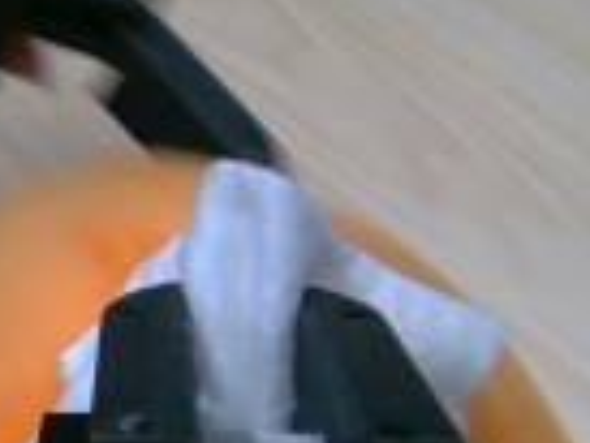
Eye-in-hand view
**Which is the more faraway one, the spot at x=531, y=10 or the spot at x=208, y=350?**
the spot at x=531, y=10

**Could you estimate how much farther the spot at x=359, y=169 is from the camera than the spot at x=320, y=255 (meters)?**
around 0.178 m

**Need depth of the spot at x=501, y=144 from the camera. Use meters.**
around 0.310 m

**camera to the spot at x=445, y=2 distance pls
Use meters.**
around 0.366 m

